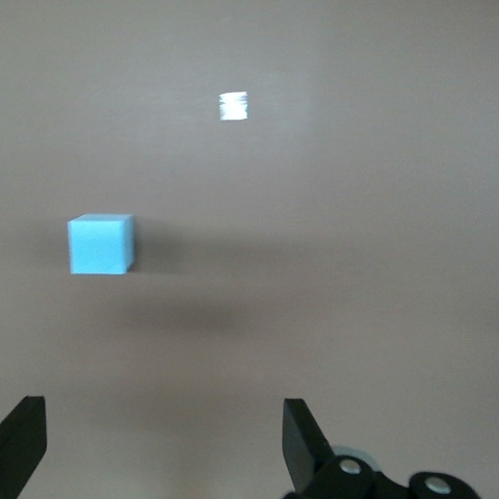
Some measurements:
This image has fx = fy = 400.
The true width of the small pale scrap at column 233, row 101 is 3 centimetres.
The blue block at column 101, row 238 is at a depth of 45 centimetres.
